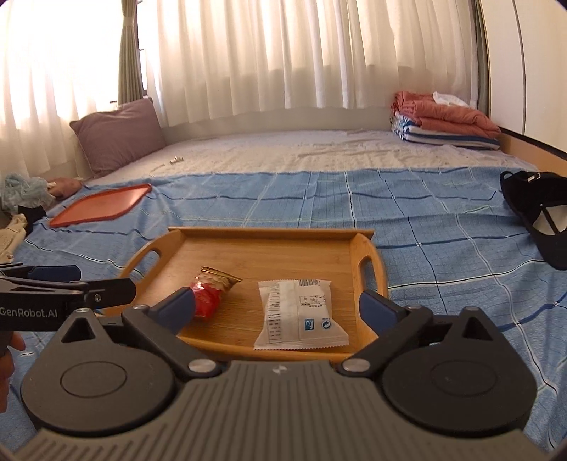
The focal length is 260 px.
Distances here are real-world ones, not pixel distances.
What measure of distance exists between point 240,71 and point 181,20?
587 millimetres

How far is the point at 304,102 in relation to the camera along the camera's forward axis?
1450 mm

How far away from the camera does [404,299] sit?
0.30m

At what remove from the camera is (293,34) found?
124.9 cm

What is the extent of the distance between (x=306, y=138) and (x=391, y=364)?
1.35m

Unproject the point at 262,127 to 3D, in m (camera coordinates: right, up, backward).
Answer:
(-0.117, 0.618, -1.584)

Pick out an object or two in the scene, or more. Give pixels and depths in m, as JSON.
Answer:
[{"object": "white snack packet", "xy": [299, 314], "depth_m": 0.258}]

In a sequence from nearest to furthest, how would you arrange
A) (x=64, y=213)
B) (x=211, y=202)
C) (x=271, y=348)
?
1. (x=271, y=348)
2. (x=211, y=202)
3. (x=64, y=213)

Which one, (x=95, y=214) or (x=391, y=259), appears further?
(x=95, y=214)

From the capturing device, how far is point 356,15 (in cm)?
111.7

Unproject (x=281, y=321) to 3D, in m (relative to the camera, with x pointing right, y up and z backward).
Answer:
(0.001, -0.096, -0.255)

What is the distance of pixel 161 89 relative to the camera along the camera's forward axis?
152.1cm

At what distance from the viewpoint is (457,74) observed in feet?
3.86

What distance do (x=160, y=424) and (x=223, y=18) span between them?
1823mm

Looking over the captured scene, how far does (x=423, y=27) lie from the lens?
108.2 centimetres

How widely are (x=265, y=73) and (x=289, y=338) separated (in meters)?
1.55

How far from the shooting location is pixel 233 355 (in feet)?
0.77

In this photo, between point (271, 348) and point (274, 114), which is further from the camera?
point (274, 114)
